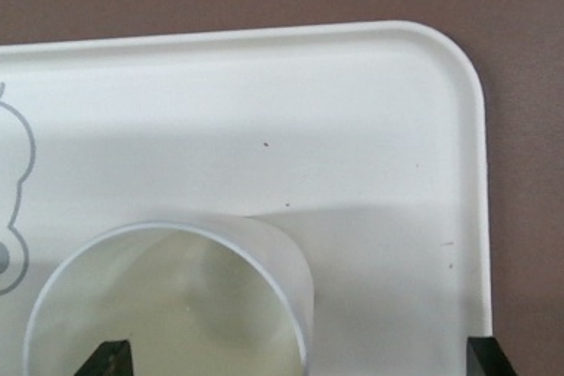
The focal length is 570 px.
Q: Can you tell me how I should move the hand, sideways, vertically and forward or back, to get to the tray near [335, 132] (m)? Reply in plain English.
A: Reaching the tray near [335, 132] means the fingers travel 0.011 m right, 0.056 m up and 0.069 m forward.
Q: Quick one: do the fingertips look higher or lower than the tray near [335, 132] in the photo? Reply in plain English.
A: In the photo, the fingertips appear lower than the tray near [335, 132].
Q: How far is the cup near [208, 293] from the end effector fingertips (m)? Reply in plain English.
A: The gap from the gripper tips to the cup near [208, 293] is around 0.076 m.
